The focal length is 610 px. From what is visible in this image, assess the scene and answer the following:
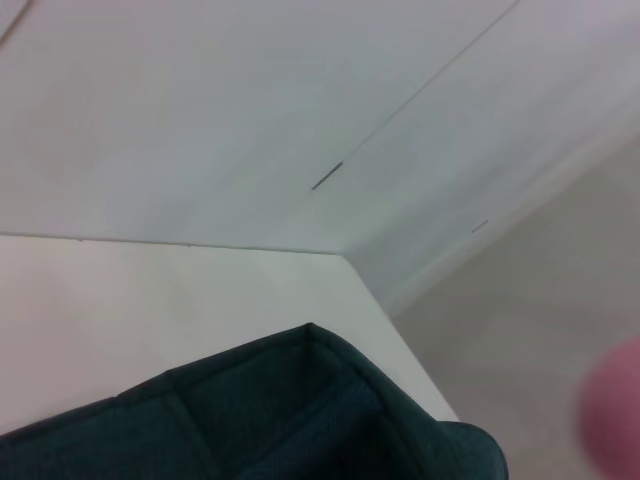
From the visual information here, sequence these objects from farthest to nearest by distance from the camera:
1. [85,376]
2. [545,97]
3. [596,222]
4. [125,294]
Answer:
1. [596,222]
2. [545,97]
3. [125,294]
4. [85,376]

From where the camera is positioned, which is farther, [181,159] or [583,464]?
[583,464]

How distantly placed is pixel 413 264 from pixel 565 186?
1.498 feet

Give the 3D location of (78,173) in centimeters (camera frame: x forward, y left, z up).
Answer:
(40.4, 15.5, 4.6)

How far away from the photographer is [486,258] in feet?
4.956

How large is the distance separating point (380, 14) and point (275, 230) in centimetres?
29.5

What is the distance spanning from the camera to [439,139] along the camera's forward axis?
0.707 metres

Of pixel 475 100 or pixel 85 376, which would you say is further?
pixel 475 100

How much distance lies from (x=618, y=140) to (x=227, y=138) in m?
1.096

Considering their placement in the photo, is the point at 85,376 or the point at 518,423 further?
the point at 518,423

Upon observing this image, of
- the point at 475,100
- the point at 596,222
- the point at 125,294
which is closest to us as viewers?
the point at 125,294

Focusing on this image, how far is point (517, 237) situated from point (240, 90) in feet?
3.911

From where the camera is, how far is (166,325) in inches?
19.37

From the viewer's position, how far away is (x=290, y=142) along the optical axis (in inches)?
20.51

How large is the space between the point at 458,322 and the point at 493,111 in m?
0.904

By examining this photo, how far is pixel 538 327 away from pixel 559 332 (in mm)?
47

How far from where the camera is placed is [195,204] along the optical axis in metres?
0.524

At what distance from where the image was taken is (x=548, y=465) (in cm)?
144.6

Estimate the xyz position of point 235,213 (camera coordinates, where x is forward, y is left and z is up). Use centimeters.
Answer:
(58.2, 7.5, 2.8)

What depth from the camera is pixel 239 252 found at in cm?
66.1

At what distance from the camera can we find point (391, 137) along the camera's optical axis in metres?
0.628

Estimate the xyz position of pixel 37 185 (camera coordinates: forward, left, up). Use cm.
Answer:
(39.2, 17.6, 3.7)

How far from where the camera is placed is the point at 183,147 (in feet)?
1.454
